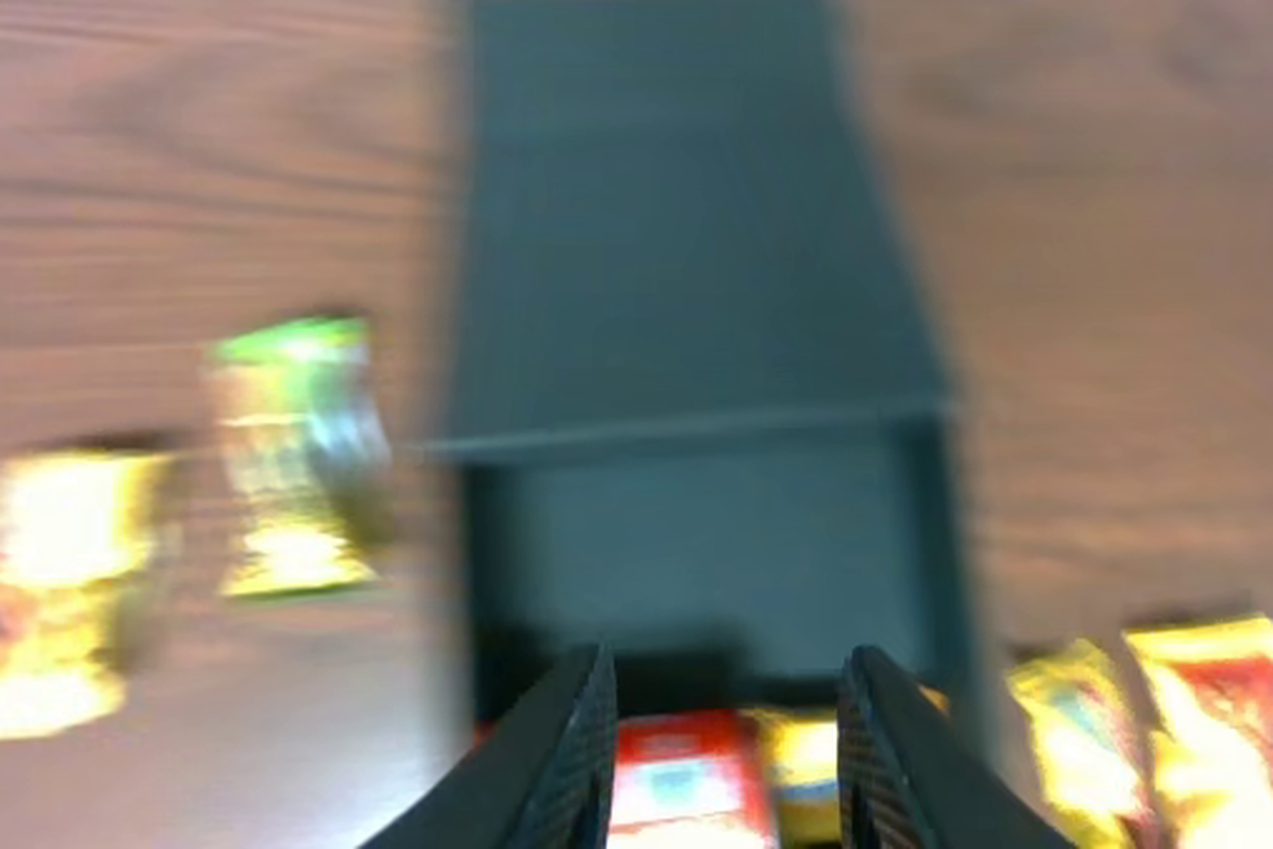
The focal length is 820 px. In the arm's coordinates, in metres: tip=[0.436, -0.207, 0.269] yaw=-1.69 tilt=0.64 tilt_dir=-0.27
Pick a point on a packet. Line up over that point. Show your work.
Packet: pixel (76, 524)
Where the gripper would land: (648, 583)
Error right in the image ≈ -0.231 m
Error up in the image ≈ 0.023 m
Image right, in the arm's axes = (cos(yaw), sin(yaw)) = (cos(-1.69), sin(-1.69)) = (-0.119, -0.993)
Image up, in the arm's axes = (-sin(yaw), cos(yaw)) = (0.993, -0.119)
Move = error right × image right + error up × image up = -0.231 × (-0.119, -0.993) + 0.023 × (0.993, -0.119) = (0.050, 0.227) m
New position = tip + move = (0.436, -0.207) + (0.050, 0.227) = (0.486, 0.020) m
Length of the move = √(0.050² + 0.227²) = 0.232 m
Lined up to begin with (within 0.02 m)? 0.232 ≥ 0.02, so no
